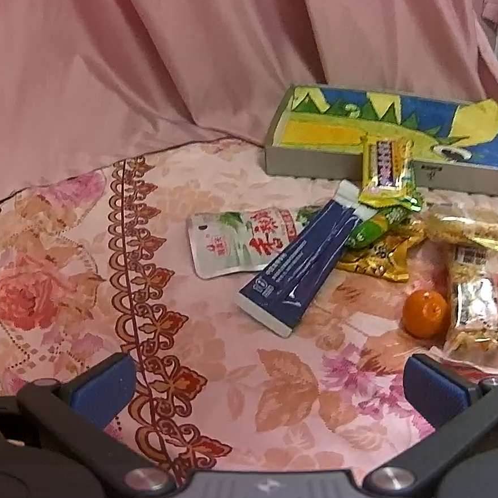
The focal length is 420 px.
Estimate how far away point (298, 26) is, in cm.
58.4
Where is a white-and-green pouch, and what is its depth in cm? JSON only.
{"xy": [234, 242], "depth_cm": 33.7}
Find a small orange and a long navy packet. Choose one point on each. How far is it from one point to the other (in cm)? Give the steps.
Small orange: pixel (424, 313), depth ≈ 27.0 cm
Long navy packet: pixel (301, 259), depth ≈ 31.7 cm
Difference across the image ≈ 8.9 cm
Depth difference = 31.7 − 27.0 = 4.7 cm
Straight-line distance = √(difference across the image² + depth difference²) = √(8.9² + 4.7²) = 10.1 cm
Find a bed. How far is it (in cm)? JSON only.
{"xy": [52, 259], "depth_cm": 32.5}
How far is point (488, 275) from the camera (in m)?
0.29
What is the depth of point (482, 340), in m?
0.24
